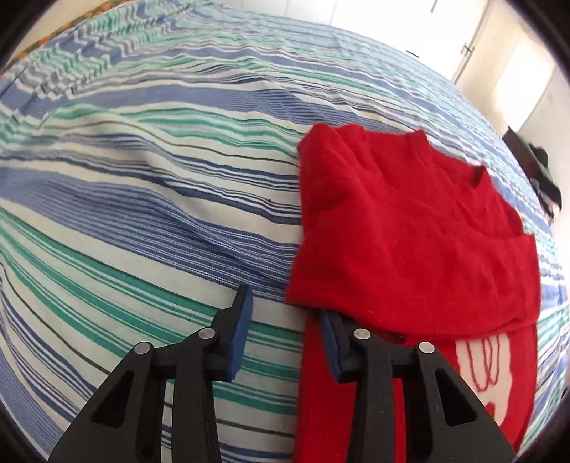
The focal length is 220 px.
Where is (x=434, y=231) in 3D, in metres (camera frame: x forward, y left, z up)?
(0.160, -0.134, 0.003)

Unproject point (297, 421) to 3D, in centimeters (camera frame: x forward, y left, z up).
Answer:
(9.0, -0.9, -10.5)

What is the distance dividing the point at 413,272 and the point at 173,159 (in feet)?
0.691

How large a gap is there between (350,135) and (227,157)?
12.0 centimetres

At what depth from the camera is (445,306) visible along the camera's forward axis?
124 millimetres

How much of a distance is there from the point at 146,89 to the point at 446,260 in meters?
0.420

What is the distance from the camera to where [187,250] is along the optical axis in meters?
0.133

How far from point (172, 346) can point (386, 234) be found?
0.145 metres

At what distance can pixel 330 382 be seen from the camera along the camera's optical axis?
10.1 cm

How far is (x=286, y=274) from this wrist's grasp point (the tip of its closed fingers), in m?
0.012

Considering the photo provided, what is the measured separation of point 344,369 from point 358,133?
214 millimetres

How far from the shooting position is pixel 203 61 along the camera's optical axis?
29.2cm

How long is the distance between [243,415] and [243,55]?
20.39 inches

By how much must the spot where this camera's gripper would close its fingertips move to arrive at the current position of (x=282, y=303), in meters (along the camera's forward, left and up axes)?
(-0.004, -0.001, -0.006)

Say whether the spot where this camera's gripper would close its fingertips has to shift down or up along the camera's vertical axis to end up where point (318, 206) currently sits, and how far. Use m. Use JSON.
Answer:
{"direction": "up", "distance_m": 0.054}

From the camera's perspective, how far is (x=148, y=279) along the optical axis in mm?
118

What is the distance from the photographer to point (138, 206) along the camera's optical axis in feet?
0.469

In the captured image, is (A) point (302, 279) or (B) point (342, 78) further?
(B) point (342, 78)

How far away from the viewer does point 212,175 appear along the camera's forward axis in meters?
0.165

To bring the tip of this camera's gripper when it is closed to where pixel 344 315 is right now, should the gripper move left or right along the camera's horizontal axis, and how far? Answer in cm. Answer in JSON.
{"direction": "right", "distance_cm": 3.0}

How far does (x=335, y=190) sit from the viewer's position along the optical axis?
138 mm

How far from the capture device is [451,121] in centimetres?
35.1

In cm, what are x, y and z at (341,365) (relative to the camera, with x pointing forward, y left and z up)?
(6.5, -2.1, -4.6)

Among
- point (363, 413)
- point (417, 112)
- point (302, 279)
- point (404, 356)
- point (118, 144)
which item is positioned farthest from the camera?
point (417, 112)

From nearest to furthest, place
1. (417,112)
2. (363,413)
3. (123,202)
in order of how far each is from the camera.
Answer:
(363,413) → (123,202) → (417,112)

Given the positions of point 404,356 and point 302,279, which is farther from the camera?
point 302,279

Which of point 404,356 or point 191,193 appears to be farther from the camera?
point 191,193
